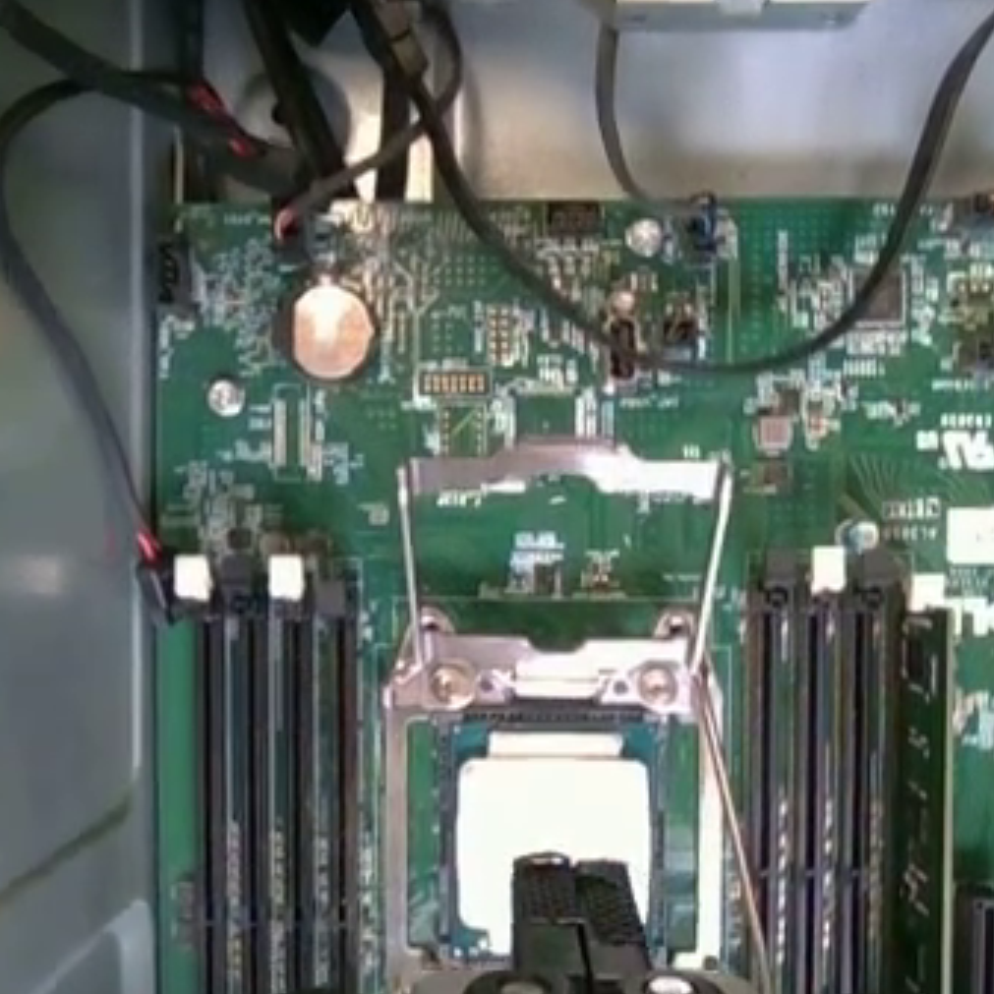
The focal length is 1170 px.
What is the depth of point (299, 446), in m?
0.264
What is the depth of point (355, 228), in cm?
26.0
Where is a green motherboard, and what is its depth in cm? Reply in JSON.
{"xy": [833, 399], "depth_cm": 25.9}
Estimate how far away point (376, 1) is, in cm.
21.3
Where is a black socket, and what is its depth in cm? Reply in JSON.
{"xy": [555, 718], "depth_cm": 25.8}
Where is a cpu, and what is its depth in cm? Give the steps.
Location: (520, 824)
Edges: (455, 855), (650, 855)
Span in pixels = 650 - 455 = 195 px
Real span: about 4.3 cm
Distance = focal length * real span / span in pixels = 1170 * 4.3 / 195 = 25.8 cm
